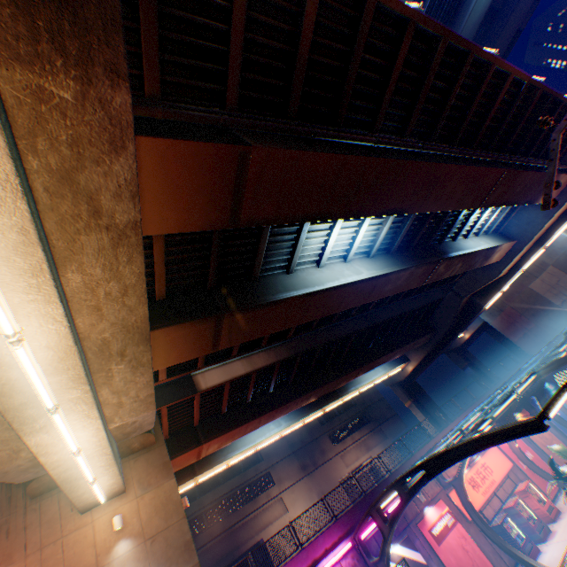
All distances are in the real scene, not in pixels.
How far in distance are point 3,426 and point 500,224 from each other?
3045 centimetres

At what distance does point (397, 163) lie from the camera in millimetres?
9258

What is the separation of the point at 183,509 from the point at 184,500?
2.31 meters

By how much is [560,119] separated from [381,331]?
18.5 meters

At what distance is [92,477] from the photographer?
906cm

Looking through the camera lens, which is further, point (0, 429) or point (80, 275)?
point (0, 429)

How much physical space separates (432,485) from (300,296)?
17157mm

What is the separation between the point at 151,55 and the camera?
18.0ft

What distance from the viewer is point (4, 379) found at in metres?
5.20

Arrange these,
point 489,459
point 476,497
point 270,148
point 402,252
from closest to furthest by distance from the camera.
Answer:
point 270,148 → point 402,252 → point 476,497 → point 489,459

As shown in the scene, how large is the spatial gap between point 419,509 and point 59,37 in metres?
24.4

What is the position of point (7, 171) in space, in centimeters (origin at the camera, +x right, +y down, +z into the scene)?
(-329, -134, 338)

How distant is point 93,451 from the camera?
829 cm

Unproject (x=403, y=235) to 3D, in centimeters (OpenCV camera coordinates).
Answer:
(647, -260, 1528)

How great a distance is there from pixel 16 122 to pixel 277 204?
5275mm

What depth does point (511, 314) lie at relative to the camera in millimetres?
32812

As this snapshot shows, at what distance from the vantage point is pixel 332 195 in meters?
8.66

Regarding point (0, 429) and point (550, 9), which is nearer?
point (0, 429)

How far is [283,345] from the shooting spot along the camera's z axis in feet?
62.6

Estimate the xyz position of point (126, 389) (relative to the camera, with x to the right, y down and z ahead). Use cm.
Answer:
(-455, 307, 821)

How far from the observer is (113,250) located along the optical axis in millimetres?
5336

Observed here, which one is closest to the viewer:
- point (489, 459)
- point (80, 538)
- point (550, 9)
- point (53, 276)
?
point (53, 276)

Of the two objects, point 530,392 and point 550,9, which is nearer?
point 530,392
